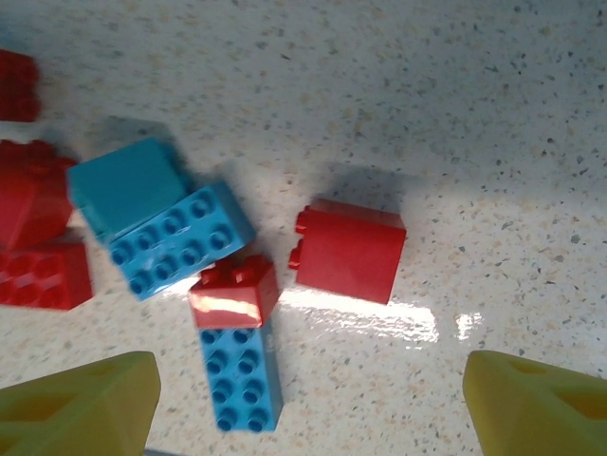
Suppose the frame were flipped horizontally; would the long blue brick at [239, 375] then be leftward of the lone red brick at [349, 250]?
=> No.
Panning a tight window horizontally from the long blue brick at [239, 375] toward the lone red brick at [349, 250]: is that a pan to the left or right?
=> Right.
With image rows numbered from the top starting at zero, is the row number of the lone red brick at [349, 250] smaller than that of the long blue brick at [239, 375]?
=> Yes.
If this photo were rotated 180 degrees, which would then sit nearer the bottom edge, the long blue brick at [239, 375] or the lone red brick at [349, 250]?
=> The lone red brick.
